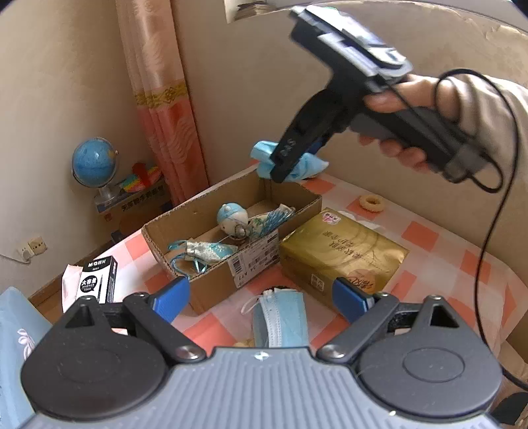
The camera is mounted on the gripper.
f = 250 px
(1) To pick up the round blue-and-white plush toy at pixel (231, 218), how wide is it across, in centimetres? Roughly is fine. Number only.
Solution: 5
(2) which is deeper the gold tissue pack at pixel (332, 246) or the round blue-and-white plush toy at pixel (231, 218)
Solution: round blue-and-white plush toy
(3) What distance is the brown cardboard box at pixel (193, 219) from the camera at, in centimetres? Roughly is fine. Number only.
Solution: 37
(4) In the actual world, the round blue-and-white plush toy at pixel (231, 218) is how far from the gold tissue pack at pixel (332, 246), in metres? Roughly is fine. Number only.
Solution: 0.15
